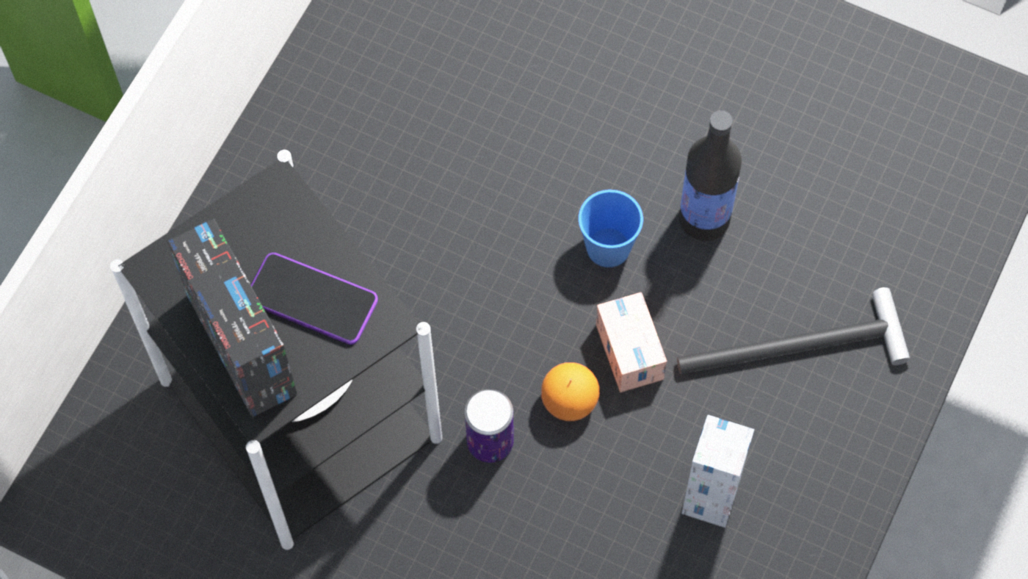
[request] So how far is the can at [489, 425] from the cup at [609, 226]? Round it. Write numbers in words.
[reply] forty-one centimetres
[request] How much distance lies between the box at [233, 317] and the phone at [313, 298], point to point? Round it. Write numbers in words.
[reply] nineteen centimetres
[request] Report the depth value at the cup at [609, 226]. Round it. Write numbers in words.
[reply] three hundred thirteen centimetres
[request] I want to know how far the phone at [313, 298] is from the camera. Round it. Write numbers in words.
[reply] two hundred sixty-five centimetres
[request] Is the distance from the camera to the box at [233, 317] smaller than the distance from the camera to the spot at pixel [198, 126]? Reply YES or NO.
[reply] YES
